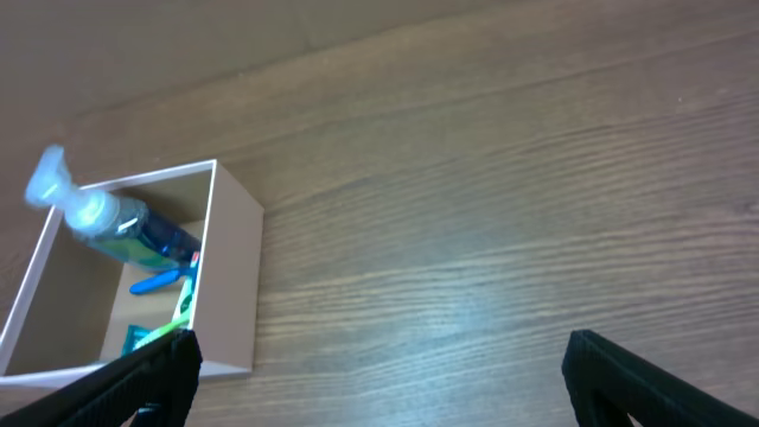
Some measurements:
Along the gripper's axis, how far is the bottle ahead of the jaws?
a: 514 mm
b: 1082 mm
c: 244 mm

c

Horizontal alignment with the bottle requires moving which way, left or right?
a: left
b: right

a

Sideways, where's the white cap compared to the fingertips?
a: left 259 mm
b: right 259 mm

a

